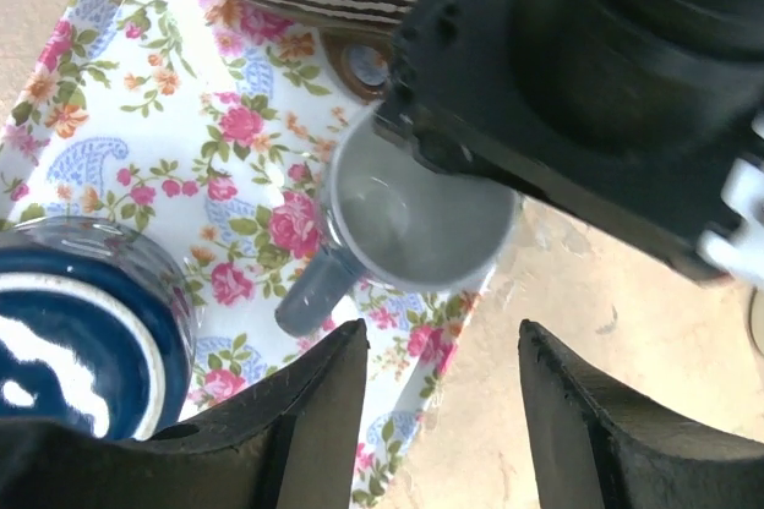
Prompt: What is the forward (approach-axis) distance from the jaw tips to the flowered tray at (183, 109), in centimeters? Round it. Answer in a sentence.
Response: The approach-axis offset between the TCP and the flowered tray at (183, 109) is 13 cm.

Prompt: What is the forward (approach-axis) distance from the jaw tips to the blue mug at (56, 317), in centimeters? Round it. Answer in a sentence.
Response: The approach-axis offset between the TCP and the blue mug at (56, 317) is 1 cm.

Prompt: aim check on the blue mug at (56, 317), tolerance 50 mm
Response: nope

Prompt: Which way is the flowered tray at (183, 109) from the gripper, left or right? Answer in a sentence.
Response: Relative to the gripper, the flowered tray at (183, 109) is on the left.

